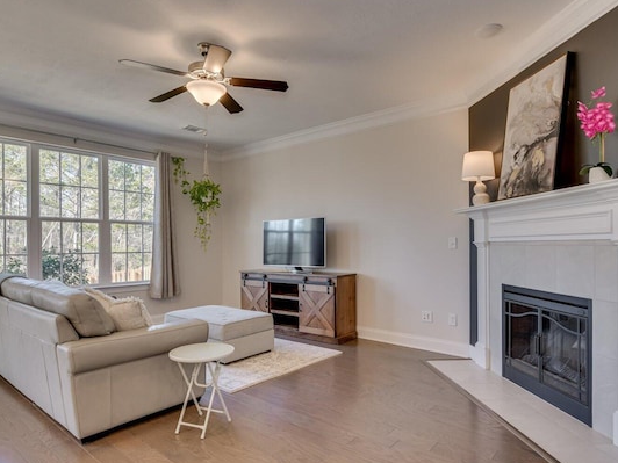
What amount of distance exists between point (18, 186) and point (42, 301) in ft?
9.18

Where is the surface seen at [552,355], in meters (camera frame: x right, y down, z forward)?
(1.77, 0.90, 2.89)

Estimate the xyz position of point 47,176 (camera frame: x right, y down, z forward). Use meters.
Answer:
(-3.22, -0.67, 4.90)

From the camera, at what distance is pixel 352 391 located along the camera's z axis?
320 centimetres

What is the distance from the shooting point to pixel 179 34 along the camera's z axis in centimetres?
294

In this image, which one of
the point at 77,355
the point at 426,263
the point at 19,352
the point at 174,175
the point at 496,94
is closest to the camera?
the point at 77,355

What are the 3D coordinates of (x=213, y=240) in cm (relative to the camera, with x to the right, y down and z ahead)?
(-160, 16, 664)

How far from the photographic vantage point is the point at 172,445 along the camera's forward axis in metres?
2.37

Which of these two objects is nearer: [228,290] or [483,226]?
[483,226]

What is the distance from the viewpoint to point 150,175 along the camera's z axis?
5933 mm

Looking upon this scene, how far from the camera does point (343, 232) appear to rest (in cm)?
519

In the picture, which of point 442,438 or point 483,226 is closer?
point 442,438

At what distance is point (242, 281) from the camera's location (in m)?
5.61

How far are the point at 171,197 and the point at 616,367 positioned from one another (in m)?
5.42

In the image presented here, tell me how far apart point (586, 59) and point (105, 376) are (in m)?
3.69

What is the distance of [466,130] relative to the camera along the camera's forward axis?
416 cm

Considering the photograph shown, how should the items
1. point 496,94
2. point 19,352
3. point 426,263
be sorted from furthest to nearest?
point 426,263
point 496,94
point 19,352

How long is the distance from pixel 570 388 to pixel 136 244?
5324 mm

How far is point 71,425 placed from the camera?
7.90ft

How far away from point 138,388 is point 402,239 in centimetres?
313

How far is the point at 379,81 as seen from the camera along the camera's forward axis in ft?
12.6

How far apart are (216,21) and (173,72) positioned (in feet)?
1.51

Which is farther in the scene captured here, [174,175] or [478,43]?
[174,175]
